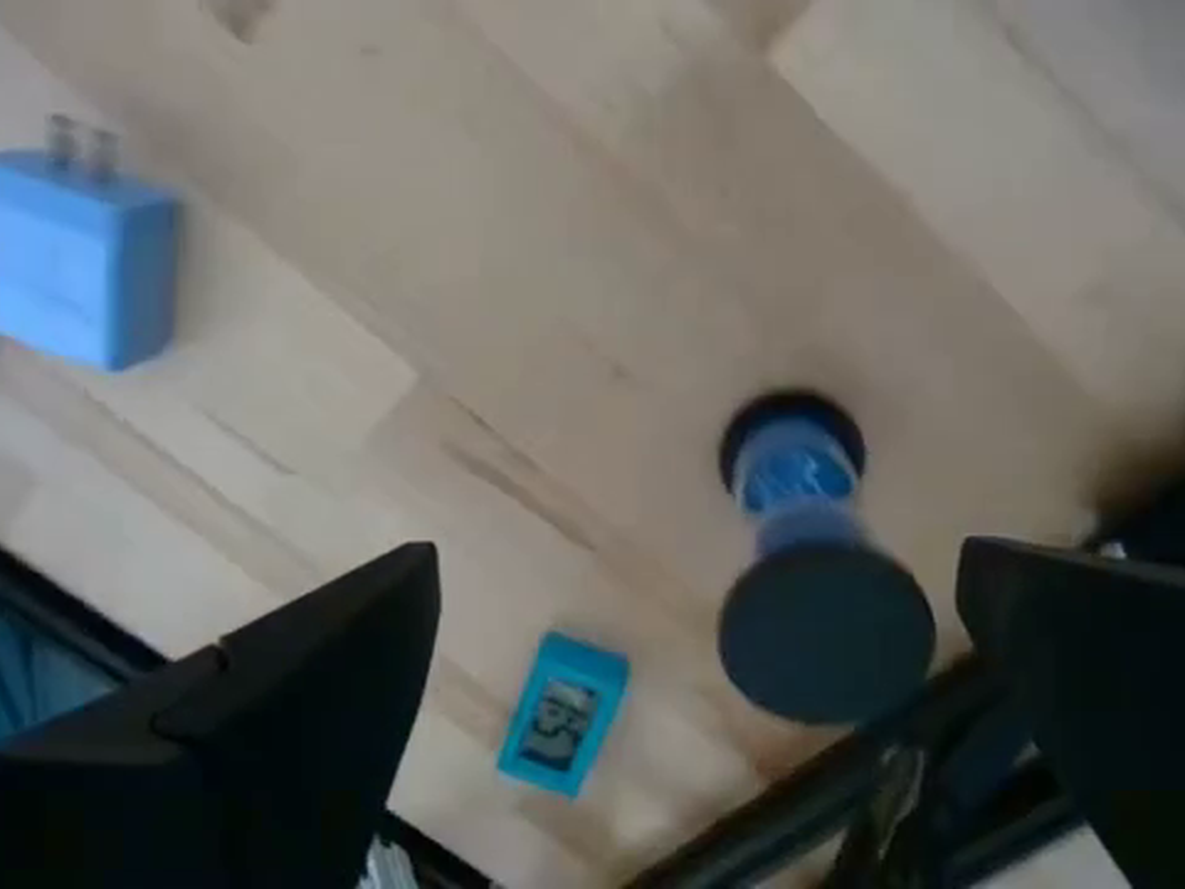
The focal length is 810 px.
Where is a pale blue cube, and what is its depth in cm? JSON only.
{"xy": [75, 225], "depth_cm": 23.1}
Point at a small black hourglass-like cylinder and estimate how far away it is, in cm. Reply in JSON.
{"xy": [825, 618], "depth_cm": 17.0}
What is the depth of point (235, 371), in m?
0.275
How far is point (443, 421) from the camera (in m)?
0.273
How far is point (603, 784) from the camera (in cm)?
33.3
